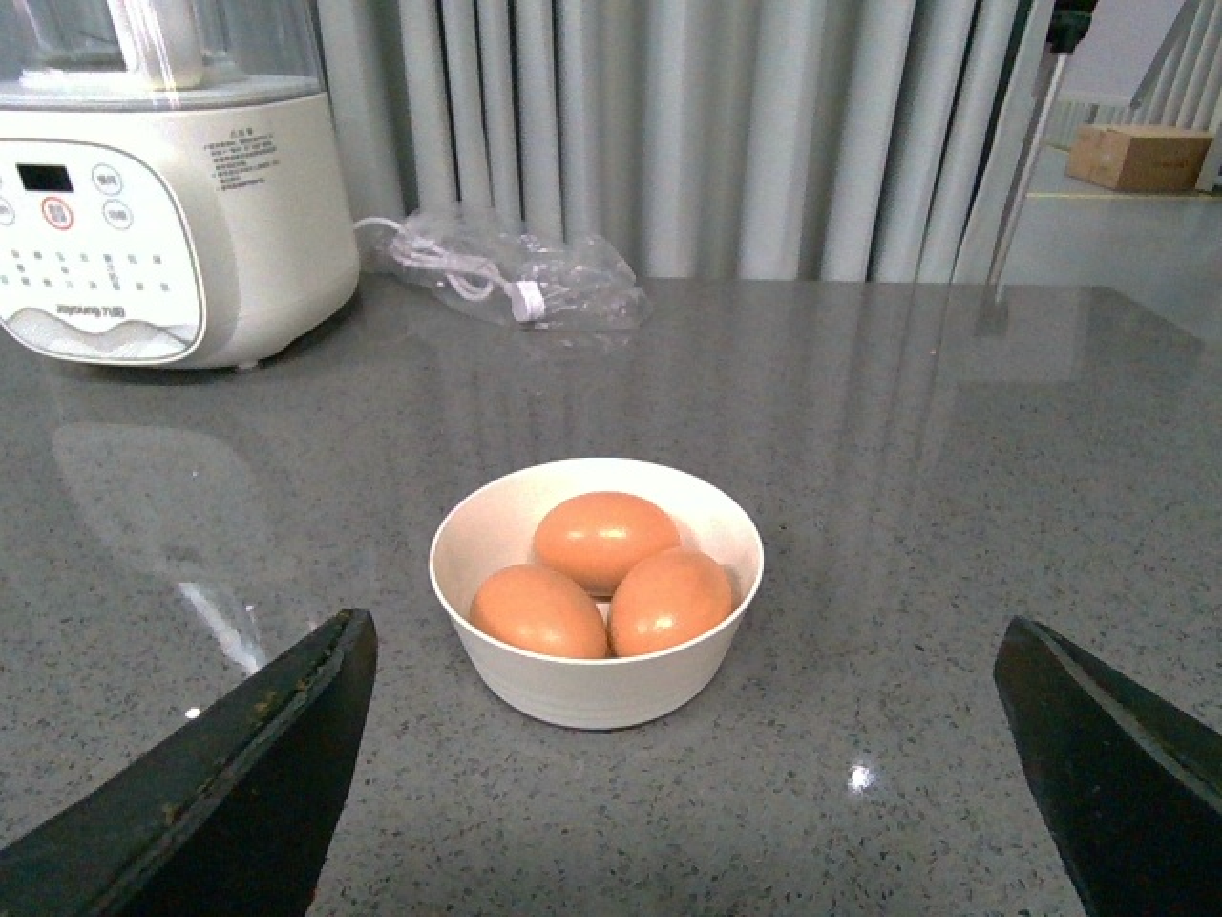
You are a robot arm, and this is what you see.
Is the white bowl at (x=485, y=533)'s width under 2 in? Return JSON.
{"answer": false}

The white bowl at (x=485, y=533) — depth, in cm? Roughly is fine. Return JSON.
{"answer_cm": 30}

